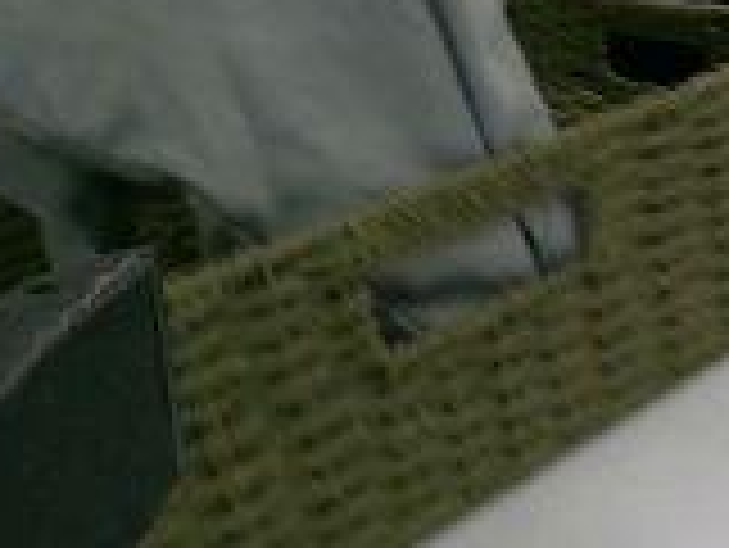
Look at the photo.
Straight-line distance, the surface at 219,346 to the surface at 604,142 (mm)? Roughly 137 millimeters in a straight line.
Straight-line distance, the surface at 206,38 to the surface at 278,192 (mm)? Roughly 46 millimeters in a straight line.
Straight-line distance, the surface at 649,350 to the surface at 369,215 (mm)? Roughly 134 millimeters in a straight line.
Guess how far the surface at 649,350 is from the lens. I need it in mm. That's 355 millimeters.
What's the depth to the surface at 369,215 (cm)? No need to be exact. I'd estimate 28 centimeters.
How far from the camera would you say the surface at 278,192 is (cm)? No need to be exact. Looks like 29 centimeters.
